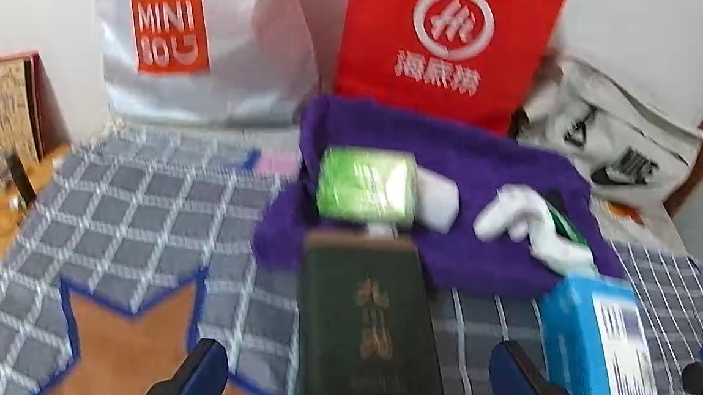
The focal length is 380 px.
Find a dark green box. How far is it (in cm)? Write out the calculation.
Pixel: (368, 339)
Edges: (298, 330), (434, 330)
Apparent span = 434 - 298 = 136 px
Real span ≈ 8.0 cm
Depth = focal length · real span / apparent span = 380 · 8.0 / 136 = 22.4 cm
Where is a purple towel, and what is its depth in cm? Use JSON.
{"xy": [487, 161], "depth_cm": 44.1}
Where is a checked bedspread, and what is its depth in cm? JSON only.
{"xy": [133, 210], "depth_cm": 29.5}
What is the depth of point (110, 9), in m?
0.27
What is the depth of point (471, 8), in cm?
32.5
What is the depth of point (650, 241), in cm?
44.9
